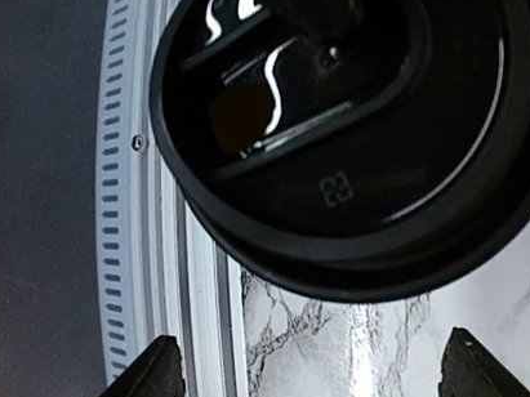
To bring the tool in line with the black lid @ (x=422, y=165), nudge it right.
